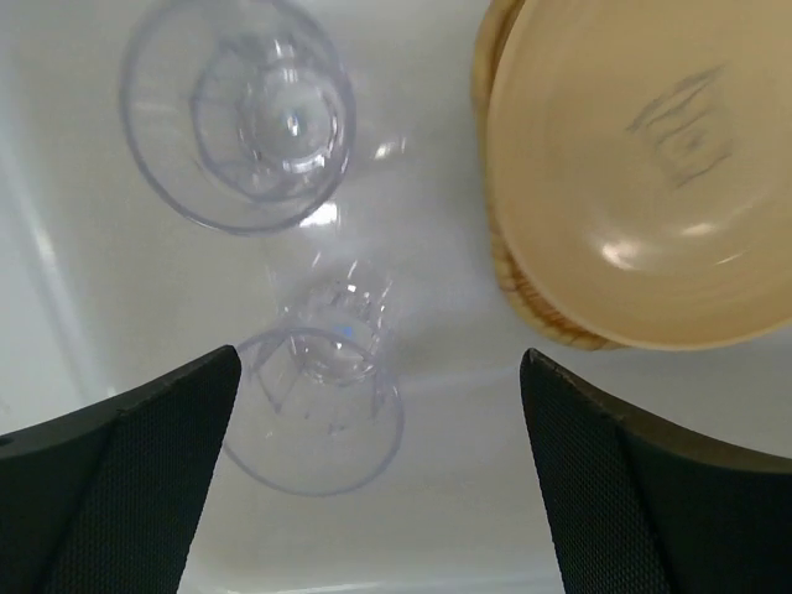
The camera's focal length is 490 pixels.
How far away does the woven tray at (529, 303) sit from the point where this was shot?
The woven tray at (529, 303) lies at roughly 10.0 in from the camera.
is the yellow-tan plate at (639, 135) on the gripper's right side
yes
For alignment with the woven tray at (529, 303), what lateral step should the arm take?
The left/right displacement of the woven tray at (529, 303) relative to the tool tip is 2.9 in right.
In the approach direction, what's the distance between the fingertips and the yellow-tan plate at (639, 135)?
For the fingertips to be even with the yellow-tan plate at (639, 135), the arm must advance 4.7 in.
